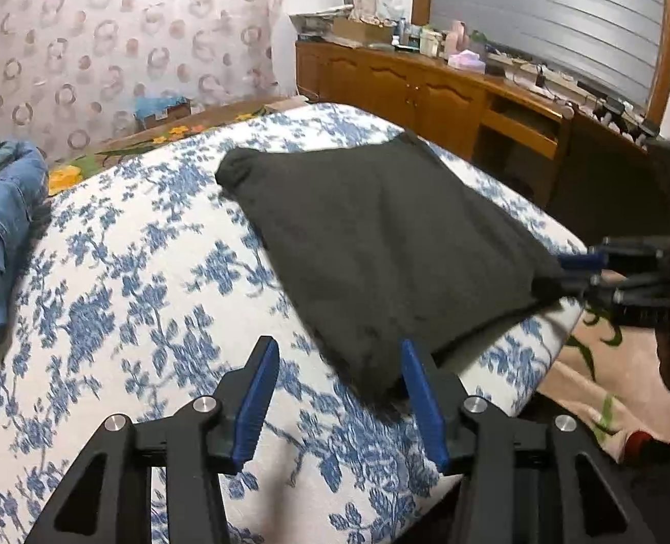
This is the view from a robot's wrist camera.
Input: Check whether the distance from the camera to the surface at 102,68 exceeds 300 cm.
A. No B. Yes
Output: A.
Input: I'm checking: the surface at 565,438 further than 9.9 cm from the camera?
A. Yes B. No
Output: B.
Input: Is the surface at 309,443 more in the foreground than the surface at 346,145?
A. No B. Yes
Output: B.
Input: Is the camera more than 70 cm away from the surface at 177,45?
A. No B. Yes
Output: B.
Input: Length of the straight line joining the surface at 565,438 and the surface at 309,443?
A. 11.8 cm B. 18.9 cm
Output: A.
